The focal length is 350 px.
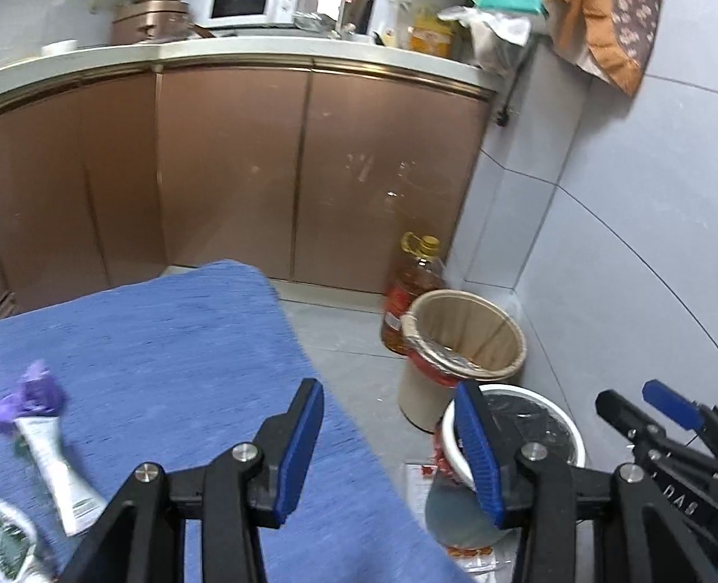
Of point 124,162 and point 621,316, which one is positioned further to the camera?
point 124,162

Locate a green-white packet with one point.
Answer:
(0, 538)

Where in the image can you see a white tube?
(56, 456)

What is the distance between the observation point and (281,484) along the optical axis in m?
0.069

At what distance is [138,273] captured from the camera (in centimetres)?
85.9

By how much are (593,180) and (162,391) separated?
2.431ft

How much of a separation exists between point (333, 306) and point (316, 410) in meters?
1.014

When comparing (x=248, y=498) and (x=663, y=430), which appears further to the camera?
(x=663, y=430)

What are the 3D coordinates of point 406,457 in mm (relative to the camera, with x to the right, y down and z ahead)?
(105, 383, 724)

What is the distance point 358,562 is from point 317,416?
0.174 metres

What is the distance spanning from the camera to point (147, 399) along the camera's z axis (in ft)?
0.877

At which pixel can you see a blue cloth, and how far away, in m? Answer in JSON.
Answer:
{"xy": [169, 367], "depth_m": 0.302}

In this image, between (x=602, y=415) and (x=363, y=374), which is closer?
(x=602, y=415)

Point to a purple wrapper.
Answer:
(30, 400)

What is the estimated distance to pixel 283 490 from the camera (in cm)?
6.8

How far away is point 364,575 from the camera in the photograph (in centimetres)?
18.0

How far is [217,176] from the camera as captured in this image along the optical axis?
86.3 centimetres

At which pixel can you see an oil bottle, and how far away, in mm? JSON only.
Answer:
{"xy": [416, 283], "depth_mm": 905}

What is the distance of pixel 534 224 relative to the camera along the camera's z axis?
0.715m

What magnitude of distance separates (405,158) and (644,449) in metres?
0.821

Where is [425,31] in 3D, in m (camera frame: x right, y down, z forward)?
(0.214, -0.943, 0.964)

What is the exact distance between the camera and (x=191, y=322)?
0.354 meters
